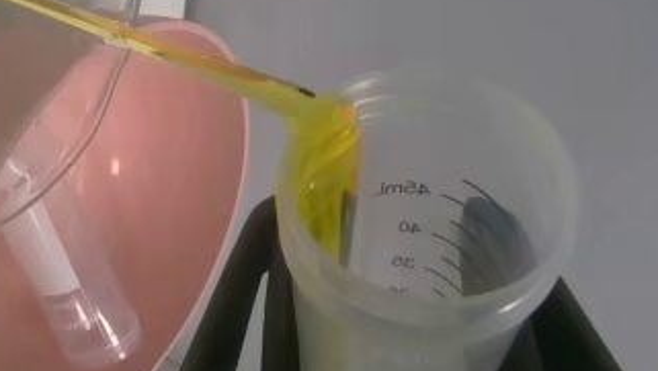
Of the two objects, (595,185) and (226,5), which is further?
(226,5)

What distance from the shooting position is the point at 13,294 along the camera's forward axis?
24.5 cm

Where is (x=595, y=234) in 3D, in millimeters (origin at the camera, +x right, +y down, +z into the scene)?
(117, 22, 291)

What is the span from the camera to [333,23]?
0.308 metres

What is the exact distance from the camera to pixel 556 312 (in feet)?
0.302

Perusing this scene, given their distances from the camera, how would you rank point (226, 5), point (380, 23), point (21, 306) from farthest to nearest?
point (226, 5) > point (380, 23) > point (21, 306)

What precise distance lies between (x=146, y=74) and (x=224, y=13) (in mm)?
93

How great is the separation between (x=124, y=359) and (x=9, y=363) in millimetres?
42

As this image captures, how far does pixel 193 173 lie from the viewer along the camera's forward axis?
0.912 feet

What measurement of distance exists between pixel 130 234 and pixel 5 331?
0.062 meters

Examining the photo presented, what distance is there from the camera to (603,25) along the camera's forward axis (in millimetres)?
265

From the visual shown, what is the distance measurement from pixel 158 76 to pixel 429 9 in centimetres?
11.8

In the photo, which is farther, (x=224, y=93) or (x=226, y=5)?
(x=226, y=5)

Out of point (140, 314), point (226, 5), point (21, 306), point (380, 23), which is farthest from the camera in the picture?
point (226, 5)

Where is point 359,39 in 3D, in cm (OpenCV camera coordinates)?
(1.4, -6.4, 30.5)

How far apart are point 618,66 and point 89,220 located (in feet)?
0.719

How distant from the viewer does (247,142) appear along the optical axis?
273 millimetres

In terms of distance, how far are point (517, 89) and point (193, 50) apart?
14.0 centimetres

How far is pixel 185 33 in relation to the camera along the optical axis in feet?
0.694

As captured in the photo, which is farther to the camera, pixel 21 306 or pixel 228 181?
pixel 228 181

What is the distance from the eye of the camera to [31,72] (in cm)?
17.3

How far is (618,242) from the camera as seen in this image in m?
0.289

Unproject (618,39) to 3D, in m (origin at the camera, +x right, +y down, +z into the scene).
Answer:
(0.113, -0.056, 0.265)
